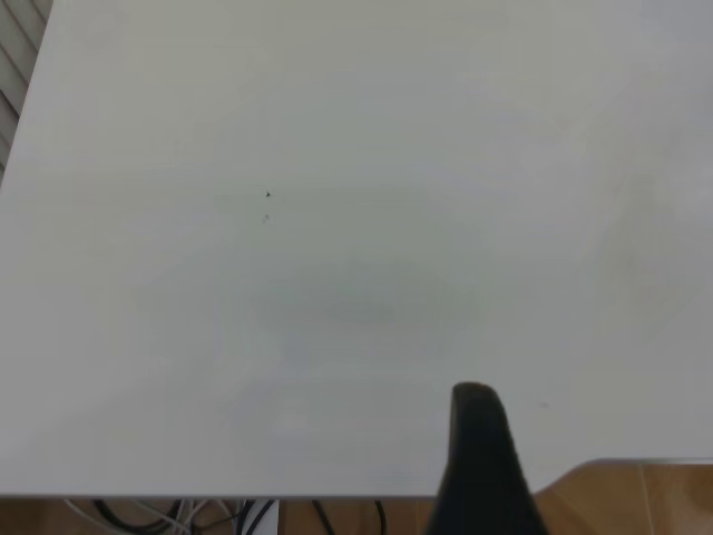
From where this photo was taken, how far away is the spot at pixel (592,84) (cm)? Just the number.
59.6
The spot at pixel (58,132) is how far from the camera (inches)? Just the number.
22.5
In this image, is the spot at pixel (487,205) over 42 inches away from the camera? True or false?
false
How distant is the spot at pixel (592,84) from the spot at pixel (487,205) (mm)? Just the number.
158
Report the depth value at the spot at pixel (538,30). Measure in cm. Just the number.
62.2
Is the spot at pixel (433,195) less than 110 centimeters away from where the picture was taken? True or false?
true
